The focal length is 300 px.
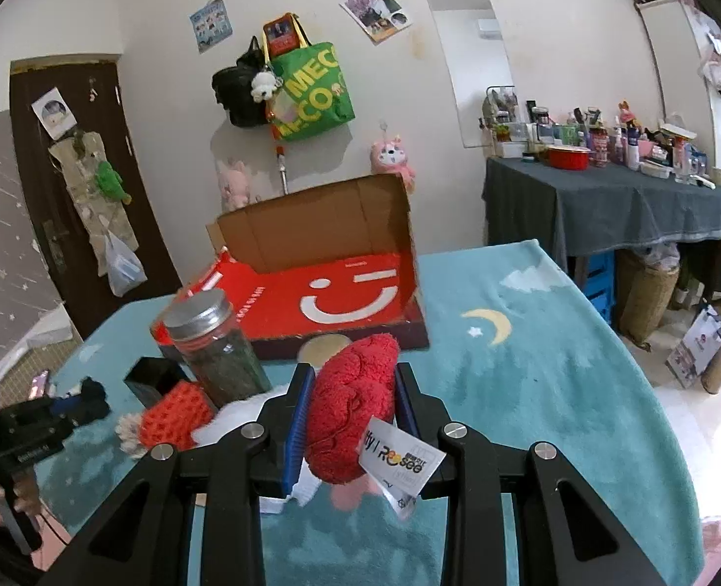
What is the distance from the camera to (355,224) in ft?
1.653

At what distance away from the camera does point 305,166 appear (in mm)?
1299

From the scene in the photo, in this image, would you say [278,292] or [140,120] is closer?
[278,292]

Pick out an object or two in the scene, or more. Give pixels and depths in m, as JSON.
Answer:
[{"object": "open cardboard box", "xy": [314, 296], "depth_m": 0.441}, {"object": "red fuzzy soft toy", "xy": [349, 404], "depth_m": 0.097}]

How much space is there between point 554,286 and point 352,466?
13.86 inches

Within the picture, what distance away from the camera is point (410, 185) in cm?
123.2

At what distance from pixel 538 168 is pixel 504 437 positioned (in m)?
0.953

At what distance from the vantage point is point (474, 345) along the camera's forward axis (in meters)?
0.286

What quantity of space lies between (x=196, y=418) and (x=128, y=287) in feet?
4.667

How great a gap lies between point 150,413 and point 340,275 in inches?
13.89

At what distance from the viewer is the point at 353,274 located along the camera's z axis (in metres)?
0.484

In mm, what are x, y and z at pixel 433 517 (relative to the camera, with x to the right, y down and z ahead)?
(48, 142, 151)

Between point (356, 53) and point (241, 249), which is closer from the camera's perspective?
point (241, 249)

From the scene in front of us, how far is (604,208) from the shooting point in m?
0.586

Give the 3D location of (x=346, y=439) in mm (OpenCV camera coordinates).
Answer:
(-4, 47, 90)

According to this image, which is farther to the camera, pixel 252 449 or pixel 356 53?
pixel 356 53

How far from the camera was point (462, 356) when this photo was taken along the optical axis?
0.278 metres

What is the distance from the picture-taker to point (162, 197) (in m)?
1.445
